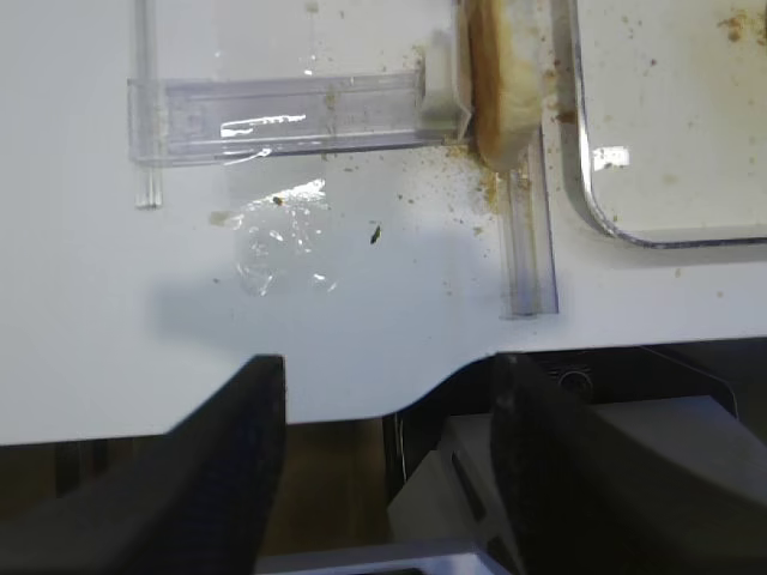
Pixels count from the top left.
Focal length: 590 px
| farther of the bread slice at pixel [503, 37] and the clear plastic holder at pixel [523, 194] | The clear plastic holder |
